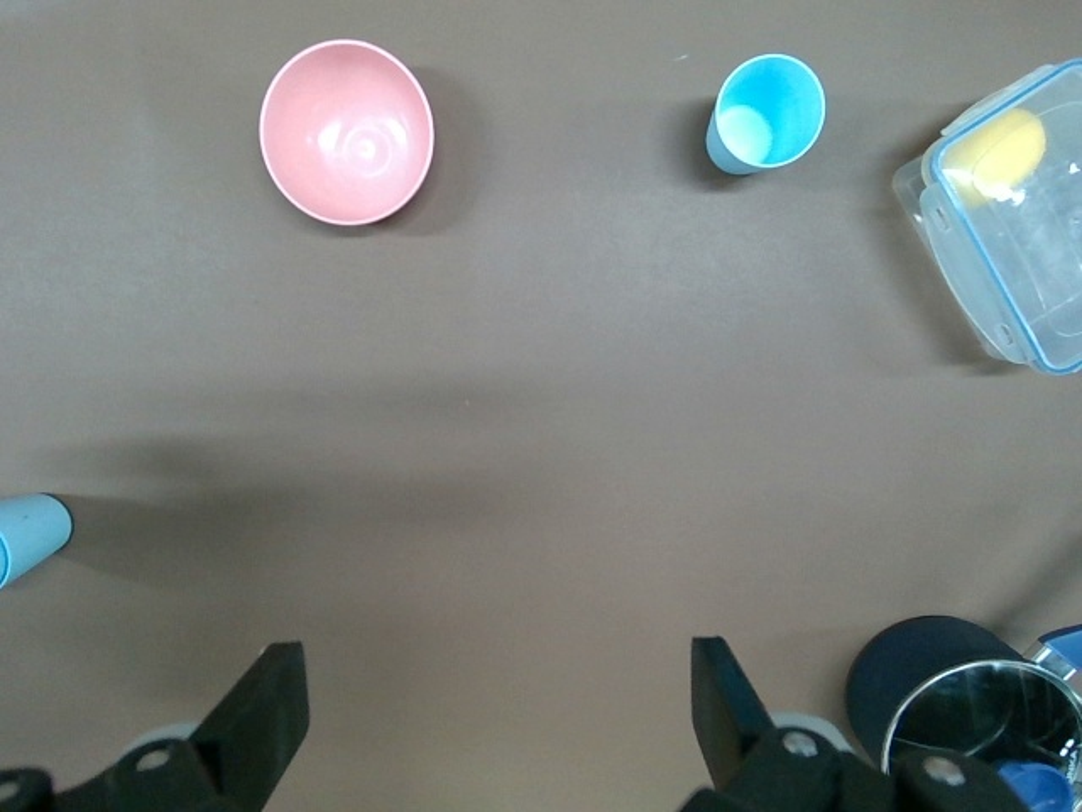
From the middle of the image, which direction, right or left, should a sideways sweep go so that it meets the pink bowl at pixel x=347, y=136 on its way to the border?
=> left
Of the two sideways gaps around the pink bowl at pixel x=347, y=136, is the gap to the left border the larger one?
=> no
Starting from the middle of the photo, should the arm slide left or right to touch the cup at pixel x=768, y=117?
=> right
